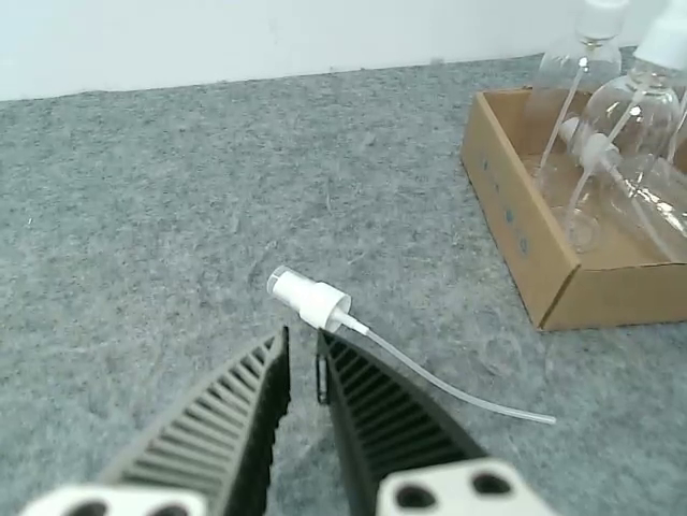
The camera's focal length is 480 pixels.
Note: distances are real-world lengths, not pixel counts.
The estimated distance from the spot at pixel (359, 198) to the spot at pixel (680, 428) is twenty-three centimetres.
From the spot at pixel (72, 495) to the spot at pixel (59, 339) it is twenty-three centimetres.
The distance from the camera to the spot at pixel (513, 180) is twenty-nine centimetres.
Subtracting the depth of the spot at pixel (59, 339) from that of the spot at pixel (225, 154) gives twelve centimetres.
